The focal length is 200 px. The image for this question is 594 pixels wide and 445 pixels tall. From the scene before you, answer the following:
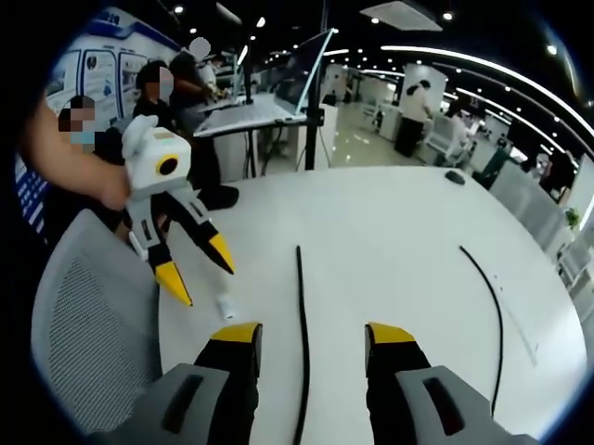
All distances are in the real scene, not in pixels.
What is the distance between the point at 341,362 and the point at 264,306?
0.119 meters

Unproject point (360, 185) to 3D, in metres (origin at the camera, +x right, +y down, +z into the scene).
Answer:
(0.139, -0.114, 0.478)

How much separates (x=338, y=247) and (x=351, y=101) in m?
5.529

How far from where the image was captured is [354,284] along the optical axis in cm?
26.9

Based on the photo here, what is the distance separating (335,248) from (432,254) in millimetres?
194

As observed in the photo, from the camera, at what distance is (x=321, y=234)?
0.340m

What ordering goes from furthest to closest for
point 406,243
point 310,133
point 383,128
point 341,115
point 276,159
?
point 341,115 > point 383,128 > point 276,159 > point 310,133 > point 406,243

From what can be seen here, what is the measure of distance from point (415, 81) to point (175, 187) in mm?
5689

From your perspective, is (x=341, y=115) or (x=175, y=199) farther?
(x=341, y=115)

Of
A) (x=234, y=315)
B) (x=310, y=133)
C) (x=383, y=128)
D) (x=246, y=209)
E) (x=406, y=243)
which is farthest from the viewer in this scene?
(x=383, y=128)

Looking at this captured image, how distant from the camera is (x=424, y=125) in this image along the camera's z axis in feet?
8.236

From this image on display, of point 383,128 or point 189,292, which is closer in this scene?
point 189,292

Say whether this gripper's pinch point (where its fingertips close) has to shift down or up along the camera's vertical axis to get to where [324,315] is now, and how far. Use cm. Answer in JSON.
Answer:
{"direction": "down", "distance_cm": 4.6}

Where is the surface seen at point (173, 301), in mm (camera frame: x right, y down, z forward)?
(-189, 101, 219)

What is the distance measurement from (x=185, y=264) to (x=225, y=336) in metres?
0.241

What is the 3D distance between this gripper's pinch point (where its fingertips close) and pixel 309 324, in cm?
11.1

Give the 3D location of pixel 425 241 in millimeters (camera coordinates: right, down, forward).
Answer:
(242, 22, 345)

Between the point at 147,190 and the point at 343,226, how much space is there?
1.032ft

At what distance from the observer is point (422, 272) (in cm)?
28.9

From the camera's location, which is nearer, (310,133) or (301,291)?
(301,291)

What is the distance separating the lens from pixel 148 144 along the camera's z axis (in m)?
0.129

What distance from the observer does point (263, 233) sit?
333 millimetres

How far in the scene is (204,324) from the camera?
206 millimetres

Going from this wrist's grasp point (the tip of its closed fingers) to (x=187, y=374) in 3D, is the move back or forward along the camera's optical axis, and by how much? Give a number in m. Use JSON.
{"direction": "back", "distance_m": 0.078}

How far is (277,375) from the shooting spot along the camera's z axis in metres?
0.172

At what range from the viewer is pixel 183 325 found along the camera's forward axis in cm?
19.8

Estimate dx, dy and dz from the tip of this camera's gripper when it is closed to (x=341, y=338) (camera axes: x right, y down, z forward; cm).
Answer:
(3.9, 7.0, 8.5)
